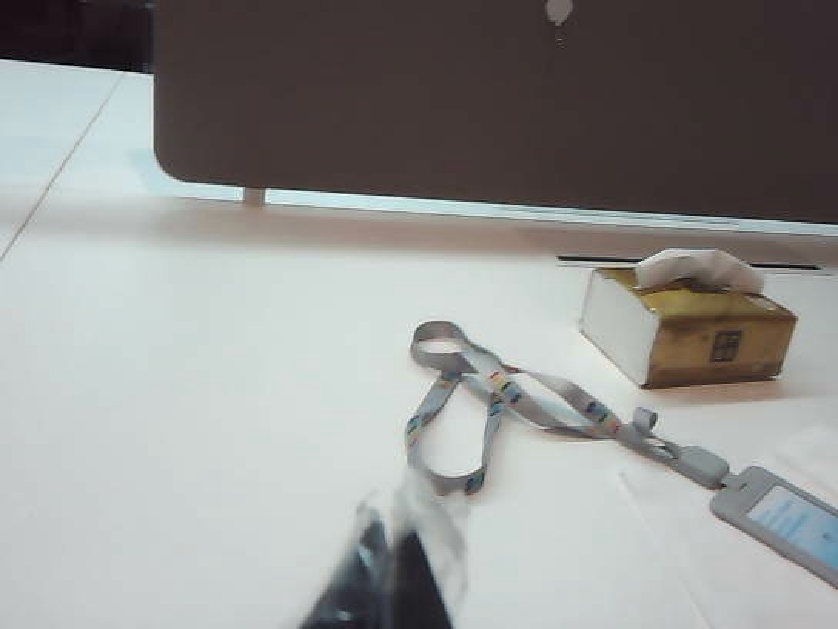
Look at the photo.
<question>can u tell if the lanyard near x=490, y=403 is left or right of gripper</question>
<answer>right</answer>
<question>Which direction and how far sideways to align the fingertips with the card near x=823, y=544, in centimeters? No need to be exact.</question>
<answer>21 centimeters right</answer>
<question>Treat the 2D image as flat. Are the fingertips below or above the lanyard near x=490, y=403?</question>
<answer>below</answer>
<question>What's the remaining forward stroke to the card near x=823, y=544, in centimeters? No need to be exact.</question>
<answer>21 centimeters</answer>
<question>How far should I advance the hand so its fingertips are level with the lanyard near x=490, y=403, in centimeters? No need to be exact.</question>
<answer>30 centimeters</answer>
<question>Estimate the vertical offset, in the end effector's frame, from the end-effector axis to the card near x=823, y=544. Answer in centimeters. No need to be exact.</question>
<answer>24 centimeters down</answer>
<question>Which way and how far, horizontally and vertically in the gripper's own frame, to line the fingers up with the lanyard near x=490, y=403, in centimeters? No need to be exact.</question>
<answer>3 centimeters right; 23 centimeters down</answer>
